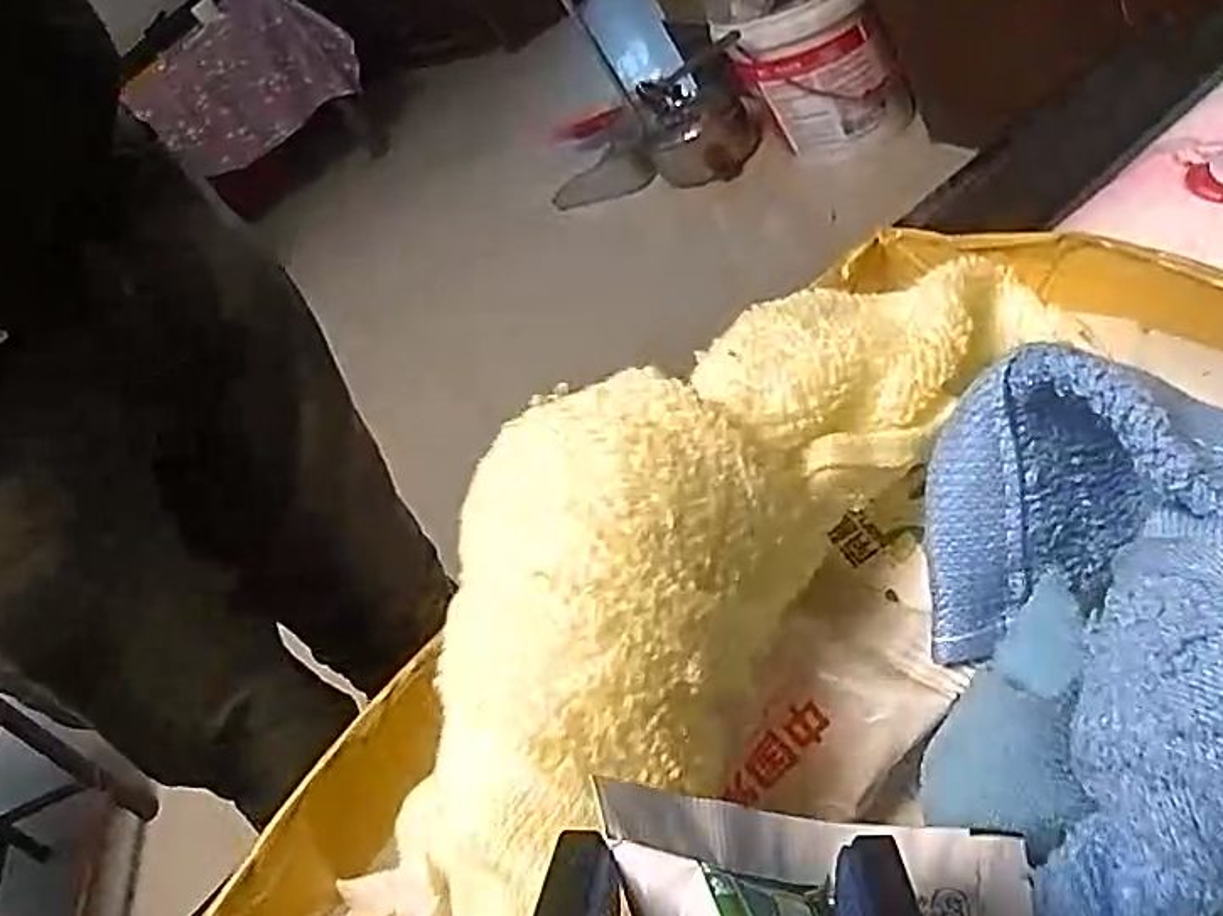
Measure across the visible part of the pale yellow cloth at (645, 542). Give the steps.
True size ≈ 5.5 cm
Edges: (503, 430), (769, 640)
Size in the image = sqrt((769 - 503)^2 + (640 - 430)^2) = 339 px
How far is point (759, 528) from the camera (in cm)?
16.6
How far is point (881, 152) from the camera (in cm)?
177.8
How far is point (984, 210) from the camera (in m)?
0.301
